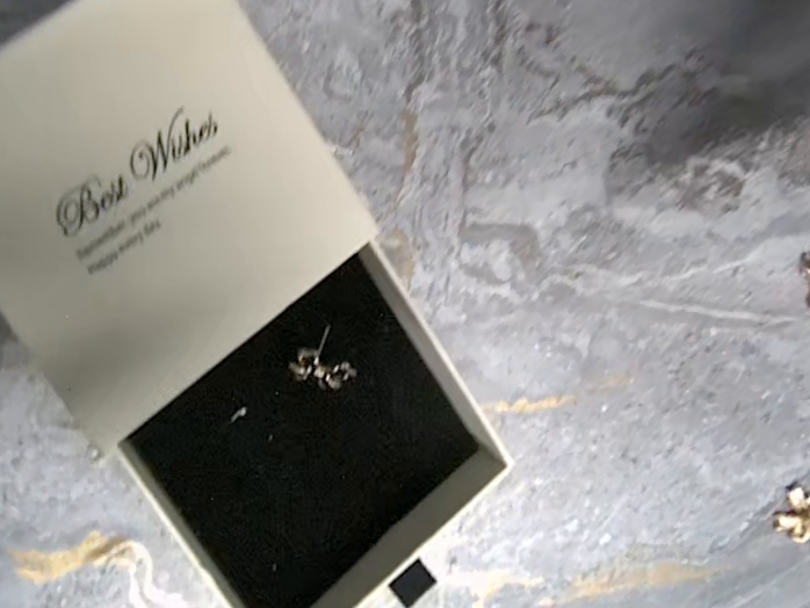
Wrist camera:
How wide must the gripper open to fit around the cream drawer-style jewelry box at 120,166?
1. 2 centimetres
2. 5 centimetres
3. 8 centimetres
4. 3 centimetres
3. 8 centimetres
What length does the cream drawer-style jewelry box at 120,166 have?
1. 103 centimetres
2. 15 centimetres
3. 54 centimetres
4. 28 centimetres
2. 15 centimetres
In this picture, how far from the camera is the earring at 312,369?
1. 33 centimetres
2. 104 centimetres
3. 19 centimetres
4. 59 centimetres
3. 19 centimetres
